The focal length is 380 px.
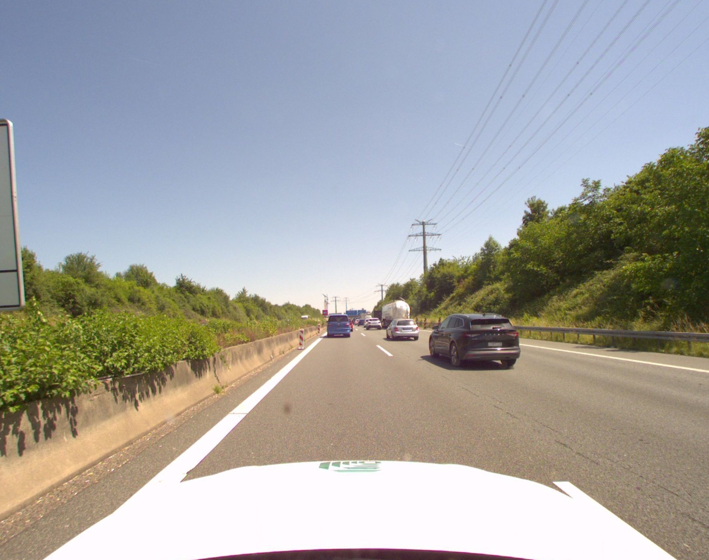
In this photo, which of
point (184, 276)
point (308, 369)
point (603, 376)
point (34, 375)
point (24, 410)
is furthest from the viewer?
point (184, 276)

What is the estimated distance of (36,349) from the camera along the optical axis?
3.34 meters

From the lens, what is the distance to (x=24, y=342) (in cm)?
376

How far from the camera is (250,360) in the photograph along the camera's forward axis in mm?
11251

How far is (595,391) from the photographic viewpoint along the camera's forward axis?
7.47 metres

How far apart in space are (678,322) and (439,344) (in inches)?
520

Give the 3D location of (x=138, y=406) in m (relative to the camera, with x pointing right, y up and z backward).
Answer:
(-2.97, -1.72, -5.03)

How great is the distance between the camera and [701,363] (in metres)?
11.2

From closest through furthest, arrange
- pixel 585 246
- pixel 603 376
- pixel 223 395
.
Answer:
pixel 223 395 → pixel 603 376 → pixel 585 246

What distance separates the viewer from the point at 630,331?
56.5ft

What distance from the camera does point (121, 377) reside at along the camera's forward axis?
4.66 metres

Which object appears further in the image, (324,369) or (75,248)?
(324,369)

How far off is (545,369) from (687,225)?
39.2ft

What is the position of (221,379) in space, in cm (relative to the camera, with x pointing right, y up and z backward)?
(-298, -221, -830)

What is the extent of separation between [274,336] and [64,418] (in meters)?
12.3

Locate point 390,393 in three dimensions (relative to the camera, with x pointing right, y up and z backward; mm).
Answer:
(709, -2238, -7493)

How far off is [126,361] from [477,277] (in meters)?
61.7

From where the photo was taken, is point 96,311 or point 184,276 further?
point 184,276

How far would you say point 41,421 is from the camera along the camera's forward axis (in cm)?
341

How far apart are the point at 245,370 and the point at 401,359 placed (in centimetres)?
576

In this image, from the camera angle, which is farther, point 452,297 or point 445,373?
point 452,297

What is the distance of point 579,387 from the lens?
25.8 feet

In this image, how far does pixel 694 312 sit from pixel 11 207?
80.7ft
